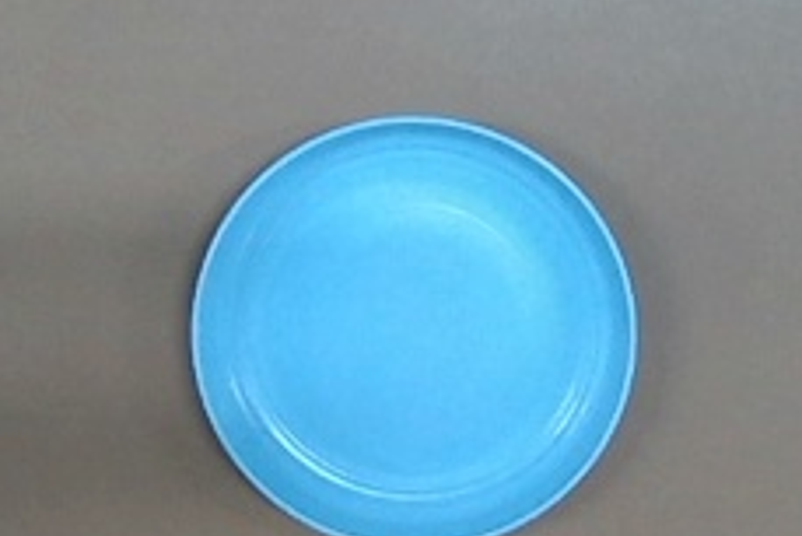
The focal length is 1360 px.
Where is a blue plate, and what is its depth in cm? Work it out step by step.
Pixel: (411, 317)
Opposite edges: (259, 178), (568, 488)
Span in the image = √((568 - 259)² + (488 - 178)²) = 438 px
Physical span ≈ 19.8 cm
Distance from the camera = focal length · physical span / span in the image = 1360 · 19.8 / 438 = 61.5 cm
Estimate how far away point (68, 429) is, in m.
0.640
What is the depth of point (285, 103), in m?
0.611
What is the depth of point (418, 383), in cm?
62.6
